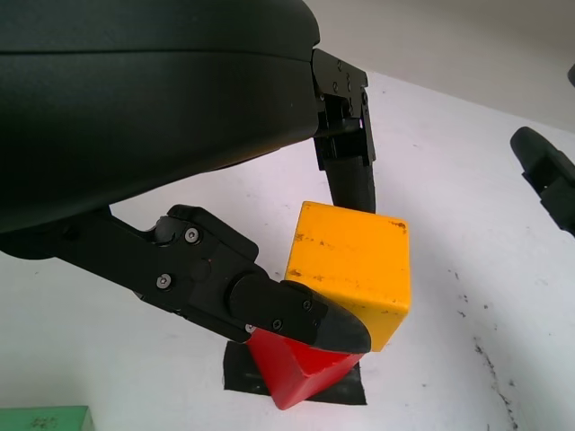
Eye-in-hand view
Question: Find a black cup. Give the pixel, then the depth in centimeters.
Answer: Not in view.

Question: Give a pixel on a red block, and its distance along the optical axis in centimeters.
Answer: (302,373), 15.8 cm

